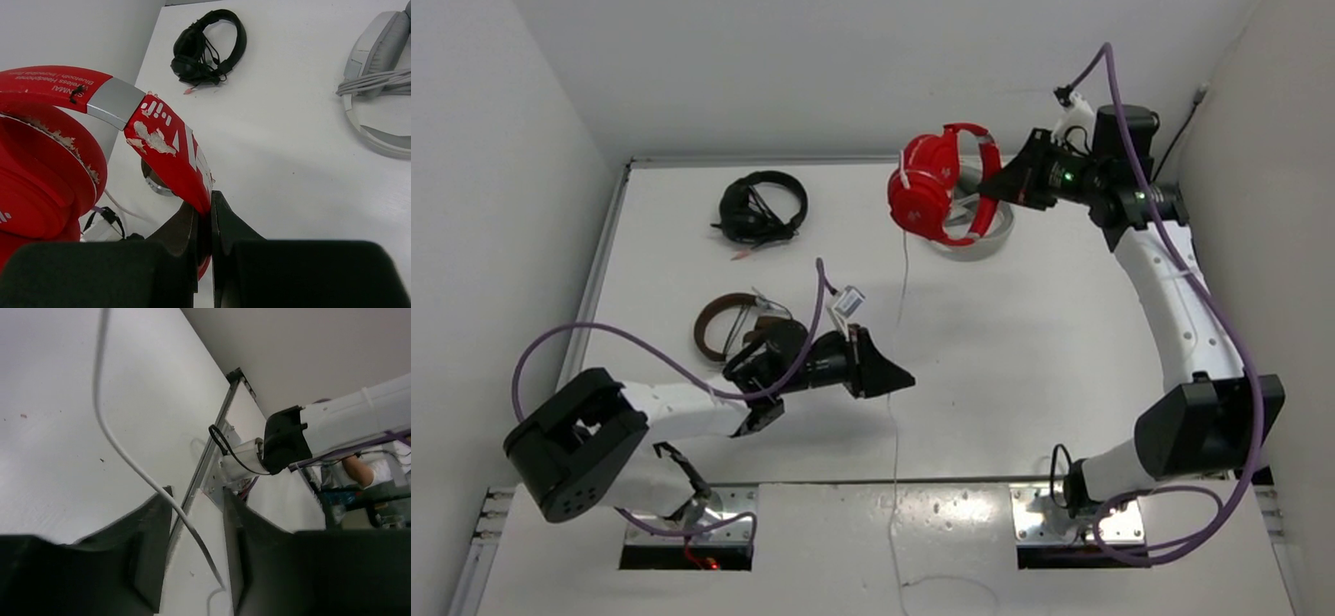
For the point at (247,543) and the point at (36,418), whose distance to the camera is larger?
Looks like the point at (36,418).
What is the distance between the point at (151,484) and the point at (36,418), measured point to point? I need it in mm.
They're about 143 mm apart.
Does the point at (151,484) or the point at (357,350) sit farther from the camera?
It would be the point at (357,350).
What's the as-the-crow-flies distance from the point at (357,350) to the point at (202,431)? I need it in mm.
~451 mm
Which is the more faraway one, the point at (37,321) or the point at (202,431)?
The point at (202,431), I'd say.
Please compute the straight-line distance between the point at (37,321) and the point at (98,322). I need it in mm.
About 83 mm.
